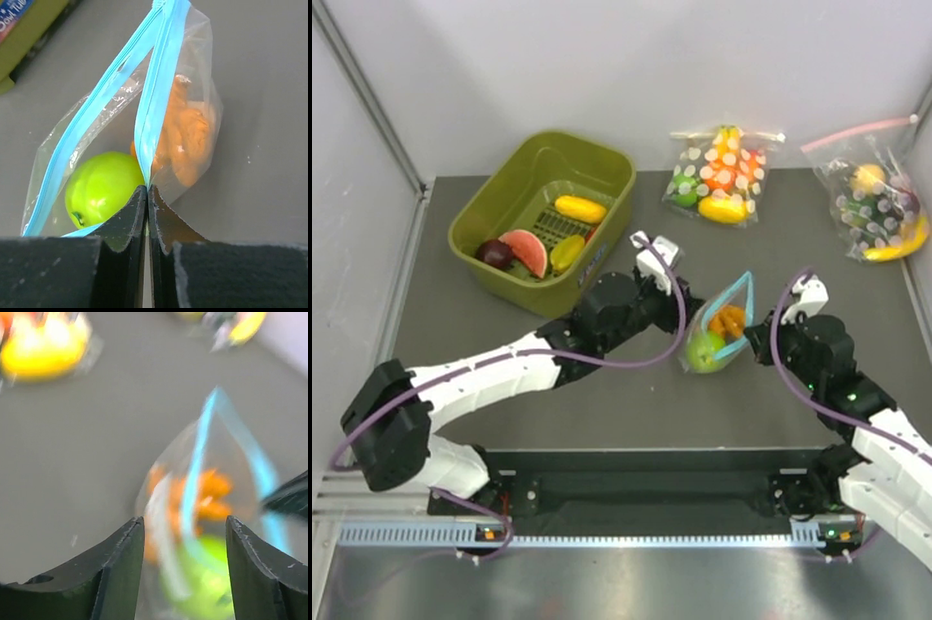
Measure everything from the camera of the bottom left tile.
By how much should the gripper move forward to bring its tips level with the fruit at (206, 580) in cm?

2.1

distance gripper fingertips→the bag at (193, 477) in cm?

10.4

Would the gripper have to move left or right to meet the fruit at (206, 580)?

right

